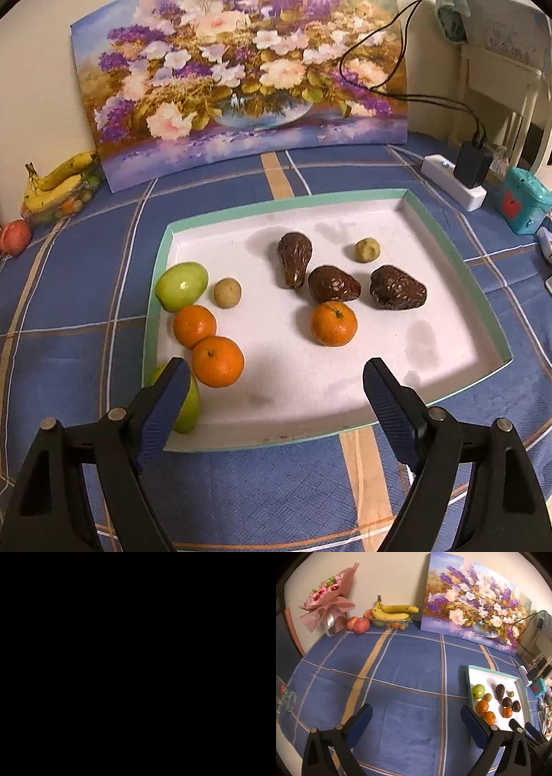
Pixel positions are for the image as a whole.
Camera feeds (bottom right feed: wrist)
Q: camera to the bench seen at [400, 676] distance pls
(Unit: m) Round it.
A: 0.28 metres.
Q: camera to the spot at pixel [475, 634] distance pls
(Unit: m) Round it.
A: 0.41 metres.
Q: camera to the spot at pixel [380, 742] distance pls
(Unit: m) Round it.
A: 0.18 metres.
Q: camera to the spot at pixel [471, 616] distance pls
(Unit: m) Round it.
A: 0.36 metres.
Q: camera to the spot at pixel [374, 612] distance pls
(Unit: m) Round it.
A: 0.38 metres.
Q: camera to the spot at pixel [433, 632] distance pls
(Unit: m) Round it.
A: 0.44 metres.
